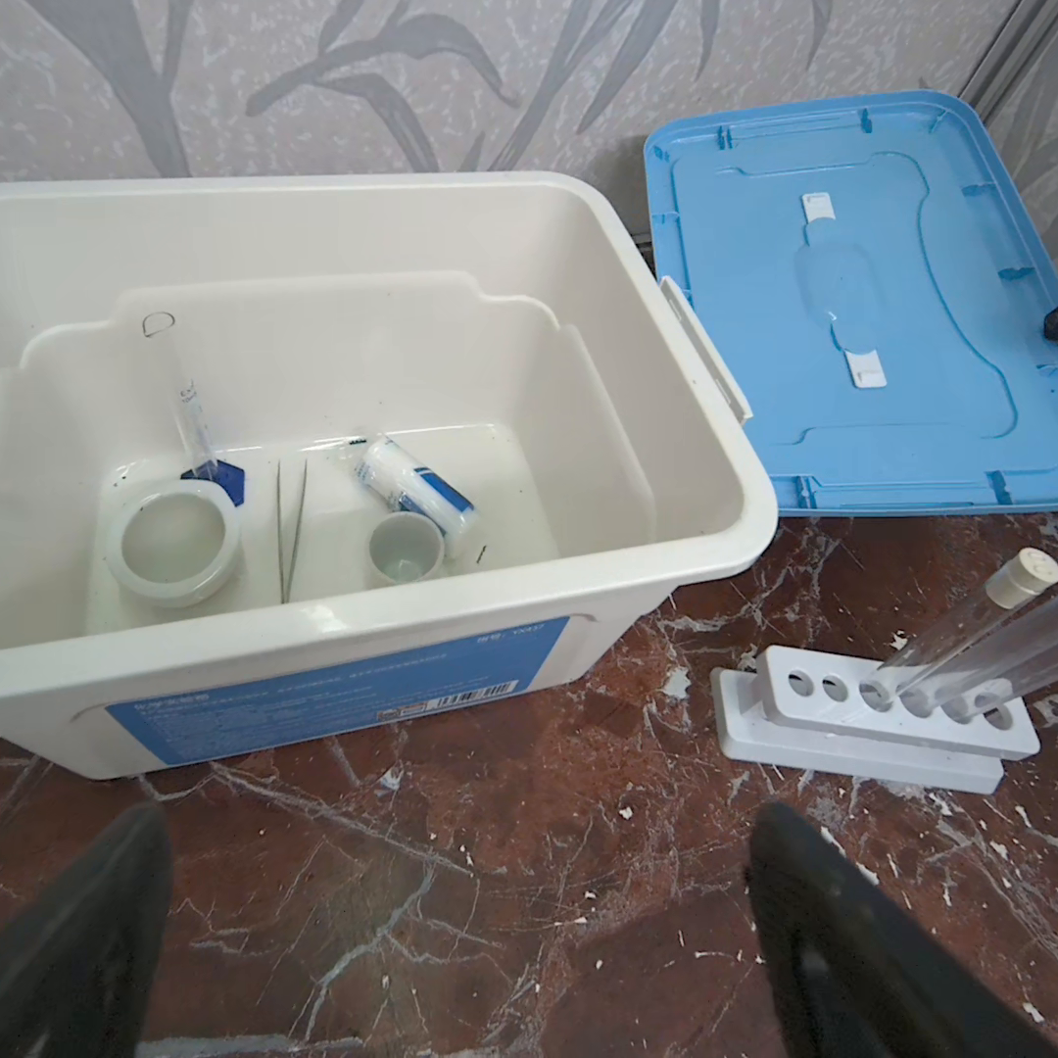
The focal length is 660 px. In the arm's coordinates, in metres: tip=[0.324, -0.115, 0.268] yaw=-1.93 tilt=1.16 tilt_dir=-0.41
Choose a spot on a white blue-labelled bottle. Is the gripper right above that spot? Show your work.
White blue-labelled bottle: pixel (418, 492)
Where the gripper would land: (386, 990)
Offset right in the image ~ 0.004 m
Offset up in the image ~ 0.229 m
Image right, in the arm's axes = (cos(yaw), sin(yaw)) = (cos(-1.93), sin(-1.93)) = (-0.352, -0.936)
Image up, in the arm's axes = (-sin(yaw), cos(yaw)) = (0.936, -0.352)
Move = offset right * image right + offset up * image up = 0.004 * (-0.352, -0.936) + 0.229 * (0.936, -0.352) = (0.213, -0.084) m
New position = tip + move = (0.324, -0.115) + (0.213, -0.084) = (0.537, -0.199) m
Length of the move = sqrt(0.213**2 + (-0.084)**2) = 0.229 m
Lined up (within 0.02 m)? 0.229 >= 0.02, so no
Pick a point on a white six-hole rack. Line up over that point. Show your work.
White six-hole rack: pixel (836, 748)
Where the gripper would land: (386, 990)
Offset right in the image ~ 0.239 m
Offset up in the image ~ 0.099 m
Image right, in the arm's axes = (cos(yaw), sin(yaw)) = (cos(-1.93), sin(-1.93)) = (-0.352, -0.936)
Image up, in the arm's axes = (-sin(yaw), cos(yaw)) = (0.936, -0.352)
Move = offset right * image right + offset up * image up = 0.239 * (-0.352, -0.936) + 0.099 * (0.936, -0.352) = (0.009, -0.259) m
New position = tip + move = (0.324, -0.115) + (0.009, -0.259) = (0.333, -0.374) m
Length of the move = sqrt(0.009**2 + (-0.259)**2) = 0.259 m
Already lined up (within 0.02 m)? 0.259 >= 0.02, so no
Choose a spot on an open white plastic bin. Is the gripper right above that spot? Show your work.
Open white plastic bin: pixel (642, 391)
Where the gripper would land: (386, 990)
Offset right in the image ~ 0.102 m
Offset up in the image ~ 0.206 m
Image right, in the arm's axes = (cos(yaw), sin(yaw)) = (cos(-1.93), sin(-1.93)) = (-0.352, -0.936)
Image up, in the arm's axes = (-sin(yaw), cos(yaw)) = (0.936, -0.352)
Move = offset right * image right + offset up * image up = 0.102 * (-0.352, -0.936) + 0.206 * (0.936, -0.352) = (0.157, -0.168) m
New position = tip + move = (0.324, -0.115) + (0.157, -0.168) = (0.481, -0.283) m
Length of the move = sqrt(0.157**2 + (-0.168)**2) = 0.230 m
Lined up (within 0.02 m)? 0.230 >= 0.02, so no
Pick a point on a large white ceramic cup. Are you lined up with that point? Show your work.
Large white ceramic cup: pixel (173, 543)
Where the gripper would land: (386, 990)
Offset right in the image ~ -0.134 m
Offset up in the image ~ 0.190 m
Image right, in the arm's axes = (cos(yaw), sin(yaw)) = (cos(-1.93), sin(-1.93)) = (-0.352, -0.936)
Image up, in the arm's axes = (-sin(yaw), cos(yaw)) = (0.936, -0.352)
Move = offset right * image right + offset up * image up = -0.134 * (-0.352, -0.936) + 0.190 * (0.936, -0.352) = (0.225, 0.059) m
New position = tip + move = (0.324, -0.115) + (0.225, 0.059) = (0.549, -0.056) m
Length of the move = sqrt(0.225**2 + 0.059**2) = 0.233 m
Lined up (within 0.02 m)? 0.233 >= 0.02, so no
